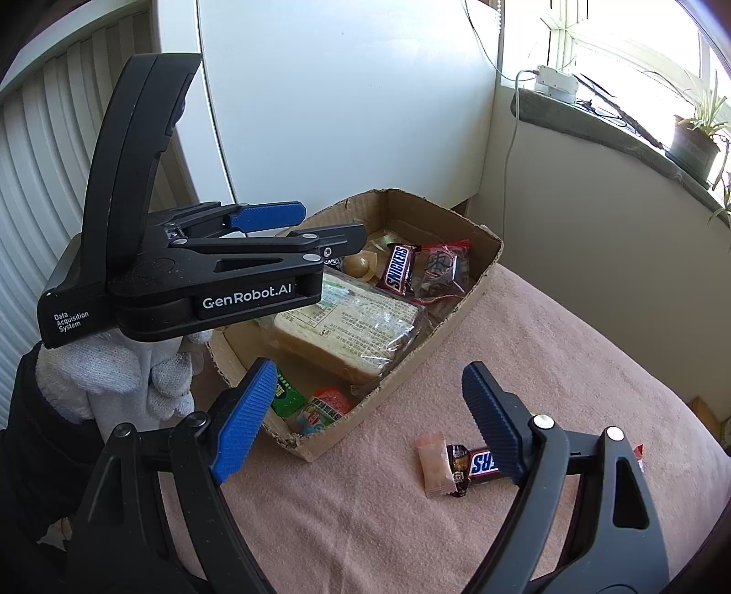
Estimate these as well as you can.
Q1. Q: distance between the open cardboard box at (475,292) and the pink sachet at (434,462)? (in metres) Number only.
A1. 0.138

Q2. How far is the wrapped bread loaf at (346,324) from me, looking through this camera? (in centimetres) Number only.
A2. 20.6

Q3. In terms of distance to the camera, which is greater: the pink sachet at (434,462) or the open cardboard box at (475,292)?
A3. open cardboard box

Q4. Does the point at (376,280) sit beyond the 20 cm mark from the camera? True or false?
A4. true

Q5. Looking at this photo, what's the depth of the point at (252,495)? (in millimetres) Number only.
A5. 151

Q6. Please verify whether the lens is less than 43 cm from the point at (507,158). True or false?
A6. false

